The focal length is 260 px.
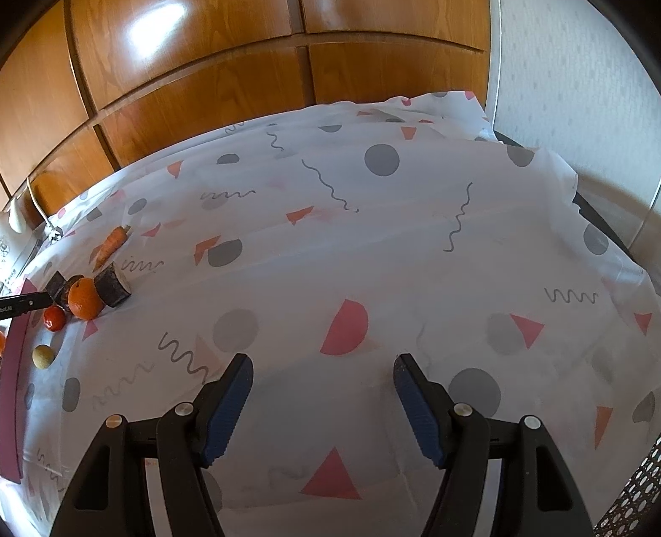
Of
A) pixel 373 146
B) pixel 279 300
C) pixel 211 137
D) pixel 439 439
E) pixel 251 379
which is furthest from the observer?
pixel 211 137

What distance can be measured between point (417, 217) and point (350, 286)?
0.09 metres

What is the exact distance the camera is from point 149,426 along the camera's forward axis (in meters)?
0.06

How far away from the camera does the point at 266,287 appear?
0.17m

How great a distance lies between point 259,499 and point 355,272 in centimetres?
14.3

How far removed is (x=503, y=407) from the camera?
0.10 meters

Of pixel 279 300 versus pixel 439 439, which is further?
pixel 279 300

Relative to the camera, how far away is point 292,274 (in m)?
0.17

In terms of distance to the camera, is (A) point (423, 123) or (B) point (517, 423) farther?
(A) point (423, 123)

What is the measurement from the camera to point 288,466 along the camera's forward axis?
0.09 meters

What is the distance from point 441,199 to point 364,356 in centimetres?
15.5

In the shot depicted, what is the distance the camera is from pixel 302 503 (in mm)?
78

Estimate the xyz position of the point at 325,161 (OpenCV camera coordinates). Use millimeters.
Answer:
(-5, -102, 231)

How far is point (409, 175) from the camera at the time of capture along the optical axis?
213 mm

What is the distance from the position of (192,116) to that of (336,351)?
44.0 centimetres

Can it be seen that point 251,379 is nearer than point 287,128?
Yes

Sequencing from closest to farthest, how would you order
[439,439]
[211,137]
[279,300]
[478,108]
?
1. [439,439]
2. [279,300]
3. [478,108]
4. [211,137]

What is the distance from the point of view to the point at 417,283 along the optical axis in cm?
15.7

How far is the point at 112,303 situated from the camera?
0.16 m

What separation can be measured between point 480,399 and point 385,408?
52 millimetres

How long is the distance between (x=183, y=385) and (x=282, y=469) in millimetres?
76

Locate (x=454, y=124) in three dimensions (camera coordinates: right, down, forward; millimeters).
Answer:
(189, -223, 318)

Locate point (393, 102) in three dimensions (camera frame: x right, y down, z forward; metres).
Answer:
(0.104, -0.274, 0.355)
